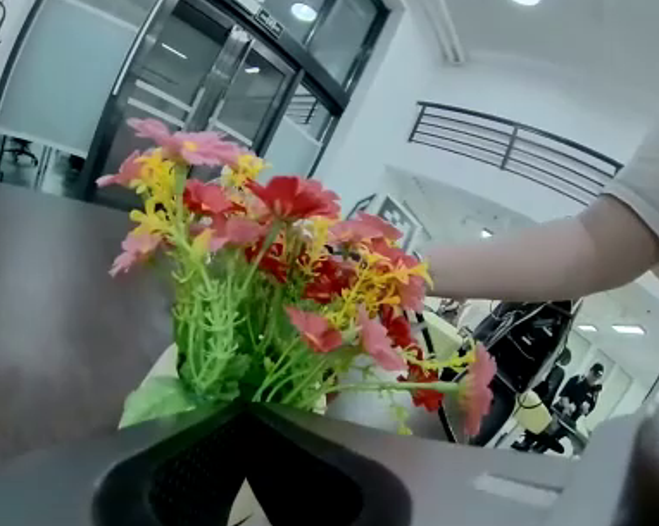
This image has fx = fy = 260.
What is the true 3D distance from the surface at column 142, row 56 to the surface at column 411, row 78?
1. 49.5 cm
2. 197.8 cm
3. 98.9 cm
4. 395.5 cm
4. 395.5 cm
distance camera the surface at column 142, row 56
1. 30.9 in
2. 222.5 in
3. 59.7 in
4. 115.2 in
3. 59.7 in
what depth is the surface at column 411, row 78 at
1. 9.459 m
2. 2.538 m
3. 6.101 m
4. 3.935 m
4. 3.935 m
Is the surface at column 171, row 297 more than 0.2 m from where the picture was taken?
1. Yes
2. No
1. Yes
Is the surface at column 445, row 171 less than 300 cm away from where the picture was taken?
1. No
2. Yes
1. No
